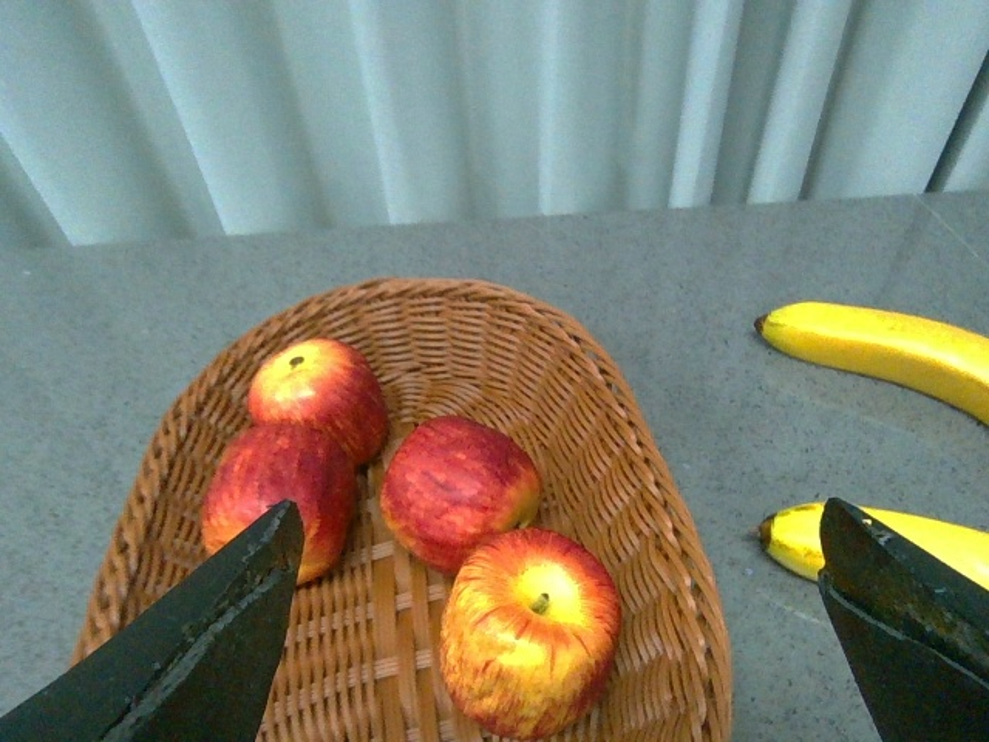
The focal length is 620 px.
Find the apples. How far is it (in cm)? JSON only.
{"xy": [529, 626], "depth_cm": 21.3}
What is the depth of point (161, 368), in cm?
44.5
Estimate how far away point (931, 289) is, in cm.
46.2
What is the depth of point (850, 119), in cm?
54.6
